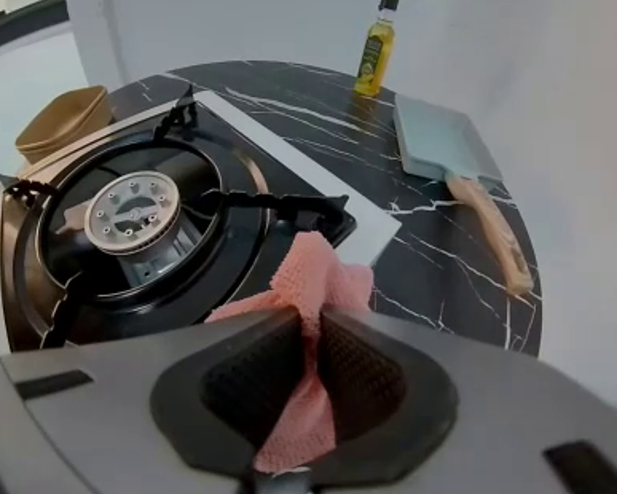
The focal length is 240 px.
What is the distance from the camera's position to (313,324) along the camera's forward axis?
0.111 m

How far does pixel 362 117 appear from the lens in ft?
1.275

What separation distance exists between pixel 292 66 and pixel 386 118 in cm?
30.1

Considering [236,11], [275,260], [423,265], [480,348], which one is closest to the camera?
[480,348]

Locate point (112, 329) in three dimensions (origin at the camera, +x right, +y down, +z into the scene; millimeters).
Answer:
(-98, 46, 105)

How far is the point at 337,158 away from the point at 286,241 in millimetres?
218

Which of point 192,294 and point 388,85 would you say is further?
point 388,85

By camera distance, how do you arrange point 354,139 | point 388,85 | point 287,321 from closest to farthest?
point 287,321, point 354,139, point 388,85

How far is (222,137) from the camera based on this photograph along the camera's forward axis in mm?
186

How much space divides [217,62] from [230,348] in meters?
0.649

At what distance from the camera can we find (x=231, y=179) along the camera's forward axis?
0.154 meters

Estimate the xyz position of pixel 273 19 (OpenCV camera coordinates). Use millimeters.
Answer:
(-130, -754, 580)

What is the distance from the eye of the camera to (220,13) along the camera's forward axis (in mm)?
507

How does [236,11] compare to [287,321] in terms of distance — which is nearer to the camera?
[287,321]

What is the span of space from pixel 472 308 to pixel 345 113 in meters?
0.365

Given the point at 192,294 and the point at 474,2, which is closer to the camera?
the point at 192,294

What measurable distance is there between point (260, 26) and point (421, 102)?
0.640 meters

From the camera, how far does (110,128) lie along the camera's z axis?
7.08 inches

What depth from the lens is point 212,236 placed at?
5.28 inches

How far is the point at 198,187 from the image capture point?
156 mm

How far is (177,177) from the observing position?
159 millimetres

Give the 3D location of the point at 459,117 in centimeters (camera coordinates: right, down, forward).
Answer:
(30.6, -24.6, 38.1)

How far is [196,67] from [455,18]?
0.754 meters
